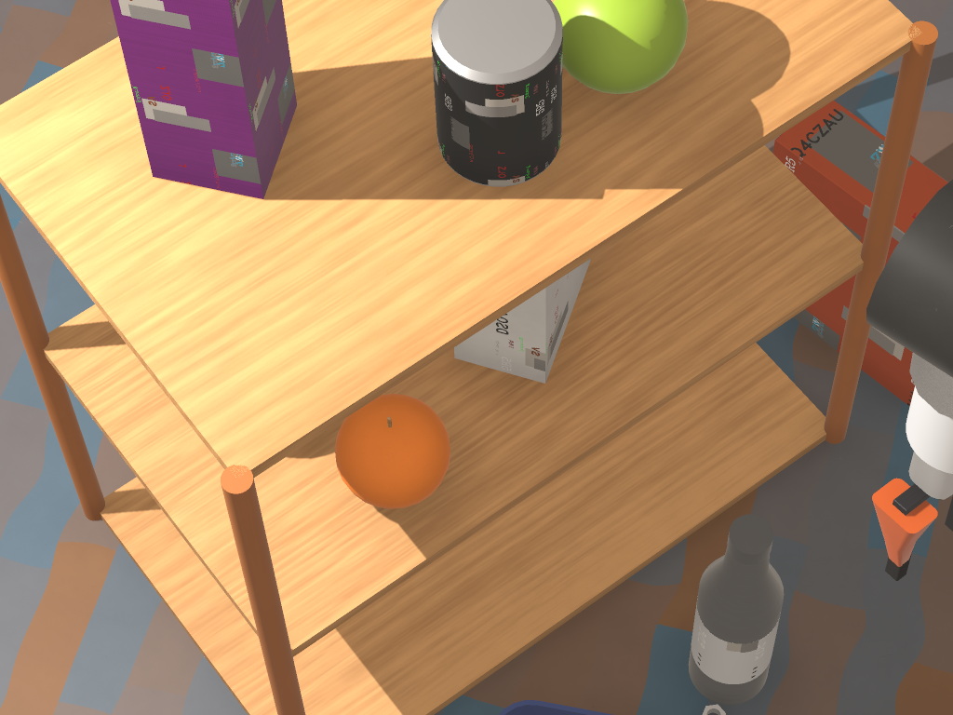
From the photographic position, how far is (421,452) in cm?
158.1

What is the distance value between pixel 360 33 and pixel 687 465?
21.98 inches

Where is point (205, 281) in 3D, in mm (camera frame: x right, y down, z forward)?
(-157, -44, 1423)

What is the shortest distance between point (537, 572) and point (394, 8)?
53.7 centimetres

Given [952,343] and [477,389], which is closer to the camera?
[952,343]

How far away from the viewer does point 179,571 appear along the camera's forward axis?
6.209ft

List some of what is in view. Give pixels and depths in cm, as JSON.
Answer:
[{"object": "can", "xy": [498, 87], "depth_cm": 136.2}]

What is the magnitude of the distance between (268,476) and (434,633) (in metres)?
0.274

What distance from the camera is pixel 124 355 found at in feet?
5.560

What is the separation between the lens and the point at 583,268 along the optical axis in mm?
1700

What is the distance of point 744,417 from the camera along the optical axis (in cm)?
194.9

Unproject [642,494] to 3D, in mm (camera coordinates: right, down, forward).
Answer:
(130, 107, 1917)

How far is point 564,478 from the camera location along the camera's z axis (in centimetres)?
192.5

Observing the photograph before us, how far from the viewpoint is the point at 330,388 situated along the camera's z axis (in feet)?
4.547

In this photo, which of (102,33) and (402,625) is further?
(102,33)

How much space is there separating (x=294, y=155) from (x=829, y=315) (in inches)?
24.93

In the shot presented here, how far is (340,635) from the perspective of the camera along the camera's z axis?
1863 millimetres

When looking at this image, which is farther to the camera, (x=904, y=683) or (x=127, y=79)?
(x=904, y=683)
